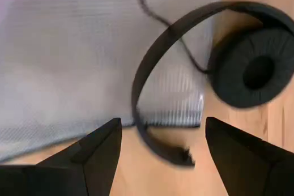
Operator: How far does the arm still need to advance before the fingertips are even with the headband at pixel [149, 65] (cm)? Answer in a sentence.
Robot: The headband at pixel [149, 65] lies ahead of the gripper tips, along the gripper axis, by 5.8 cm.
